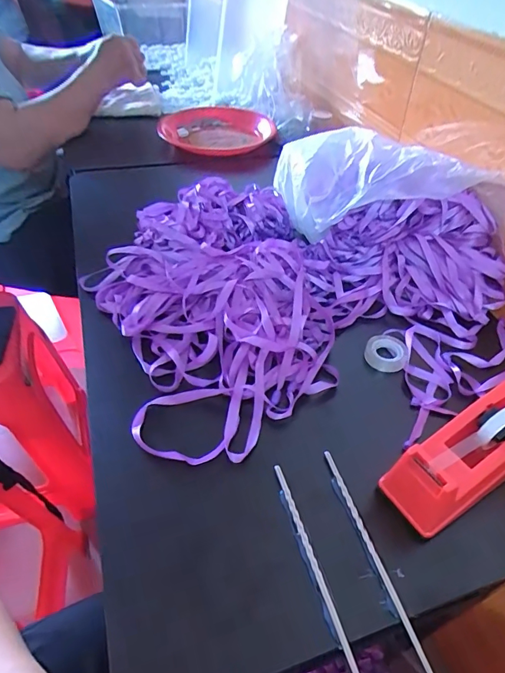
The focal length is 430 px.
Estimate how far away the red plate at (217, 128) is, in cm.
91.1
